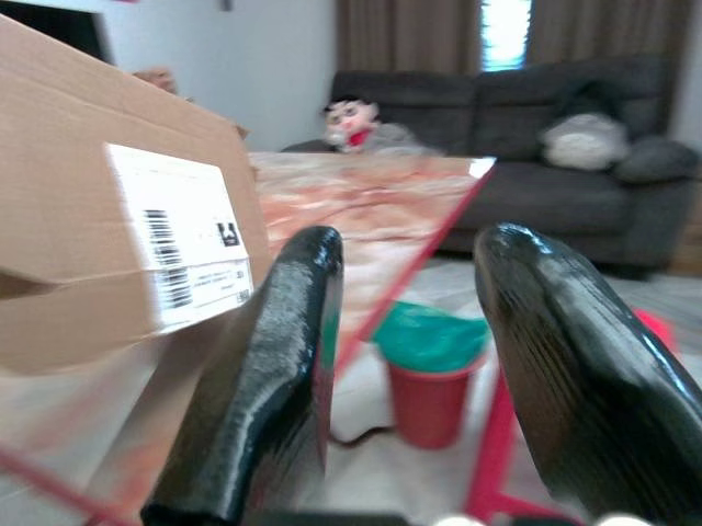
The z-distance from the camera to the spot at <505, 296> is 0.080 meters.
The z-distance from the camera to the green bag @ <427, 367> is 0.883 meters.
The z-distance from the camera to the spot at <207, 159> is 0.225 meters.
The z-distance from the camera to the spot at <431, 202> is 0.595 meters.
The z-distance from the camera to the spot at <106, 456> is 0.222 meters.
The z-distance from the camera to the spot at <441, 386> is 0.883 meters.
